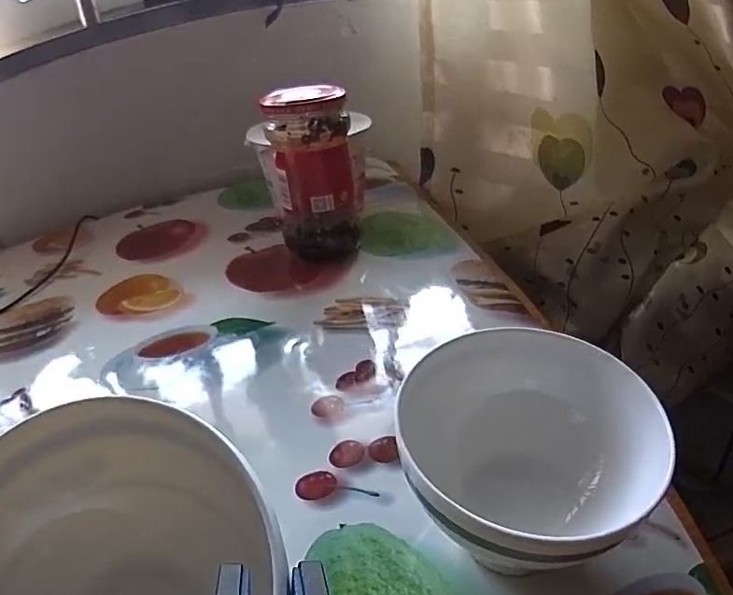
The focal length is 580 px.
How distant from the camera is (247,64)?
0.603 meters

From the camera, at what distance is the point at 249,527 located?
0.128m

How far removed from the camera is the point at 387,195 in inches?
23.00

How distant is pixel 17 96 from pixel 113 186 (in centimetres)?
16.3

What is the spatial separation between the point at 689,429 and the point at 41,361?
65.9cm

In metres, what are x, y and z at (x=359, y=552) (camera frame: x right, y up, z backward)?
(-0.001, -0.113, -0.239)

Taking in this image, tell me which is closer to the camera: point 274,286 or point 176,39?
point 274,286

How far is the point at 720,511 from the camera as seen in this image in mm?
591

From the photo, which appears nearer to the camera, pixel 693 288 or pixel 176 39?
pixel 693 288

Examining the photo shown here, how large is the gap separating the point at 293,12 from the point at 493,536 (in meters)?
0.590

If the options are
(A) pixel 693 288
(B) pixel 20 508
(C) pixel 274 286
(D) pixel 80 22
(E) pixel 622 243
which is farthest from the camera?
(D) pixel 80 22

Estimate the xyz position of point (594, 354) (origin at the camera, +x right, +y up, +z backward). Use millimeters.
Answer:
(102, -21, -242)

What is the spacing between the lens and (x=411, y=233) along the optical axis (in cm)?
50.2

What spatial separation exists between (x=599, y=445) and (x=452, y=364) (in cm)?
7.3

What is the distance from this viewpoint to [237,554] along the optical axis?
130 millimetres

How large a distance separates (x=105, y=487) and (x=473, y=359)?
16.0 cm

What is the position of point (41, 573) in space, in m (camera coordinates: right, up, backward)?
(-0.094, -0.078, -0.133)

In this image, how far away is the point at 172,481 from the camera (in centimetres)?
14.5

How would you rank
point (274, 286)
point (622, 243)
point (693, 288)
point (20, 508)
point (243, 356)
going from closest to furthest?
point (20, 508), point (243, 356), point (274, 286), point (693, 288), point (622, 243)

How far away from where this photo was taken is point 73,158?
59.3cm

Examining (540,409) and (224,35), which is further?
(224,35)

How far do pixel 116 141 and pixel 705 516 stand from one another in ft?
2.707

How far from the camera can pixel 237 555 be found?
13.0cm
